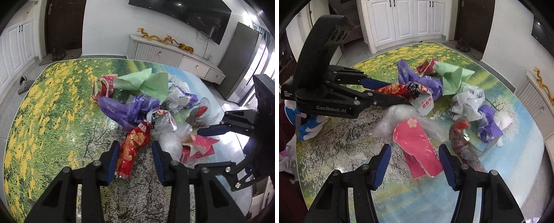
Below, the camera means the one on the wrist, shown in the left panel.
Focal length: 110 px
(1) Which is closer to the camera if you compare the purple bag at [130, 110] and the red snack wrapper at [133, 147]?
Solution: The red snack wrapper is in front.
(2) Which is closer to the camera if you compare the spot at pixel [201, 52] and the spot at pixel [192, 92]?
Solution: The spot at pixel [192, 92] is in front.
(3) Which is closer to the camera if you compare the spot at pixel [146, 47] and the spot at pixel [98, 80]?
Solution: The spot at pixel [98, 80] is in front.
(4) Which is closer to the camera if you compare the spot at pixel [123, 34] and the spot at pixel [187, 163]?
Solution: The spot at pixel [187, 163] is in front.
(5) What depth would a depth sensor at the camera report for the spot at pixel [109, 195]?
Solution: Its depth is about 96 mm.
